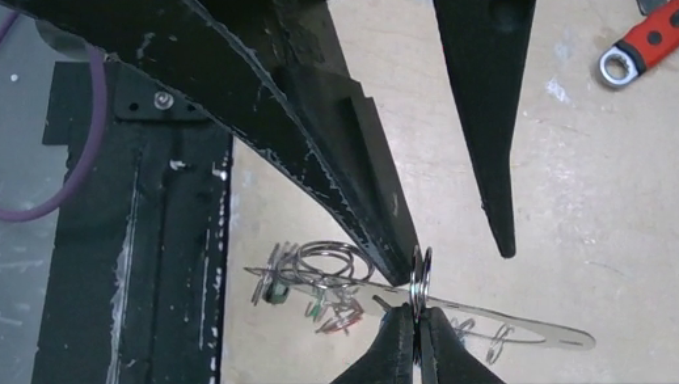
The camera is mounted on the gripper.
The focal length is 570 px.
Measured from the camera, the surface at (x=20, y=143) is 43.5 cm away.
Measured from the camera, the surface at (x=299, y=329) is 39.2 cm away.
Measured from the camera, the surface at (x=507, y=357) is 37.8 cm away.
